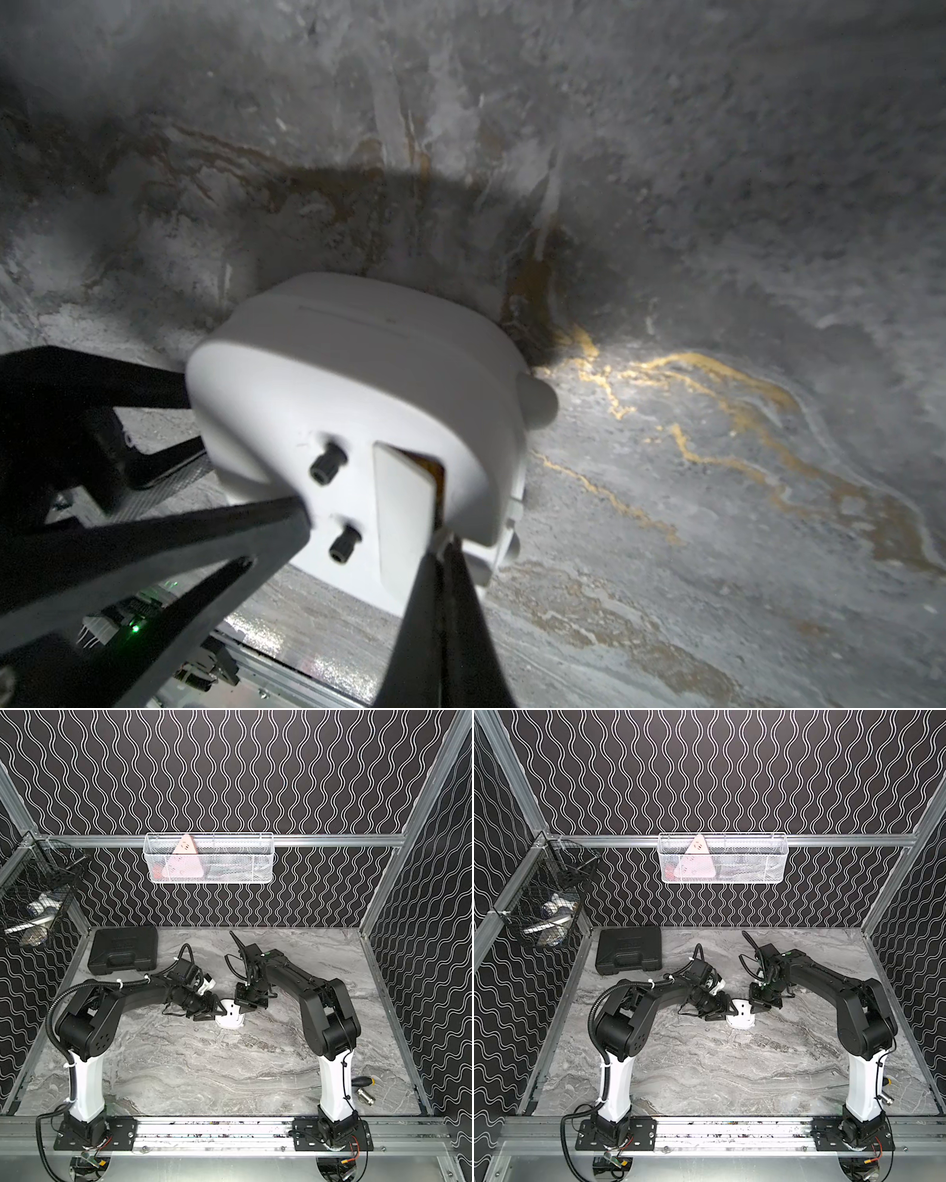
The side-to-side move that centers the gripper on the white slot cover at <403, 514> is 1.1 cm to the left.
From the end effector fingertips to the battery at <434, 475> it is 2.7 cm.
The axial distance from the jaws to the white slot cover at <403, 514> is 0.7 cm.
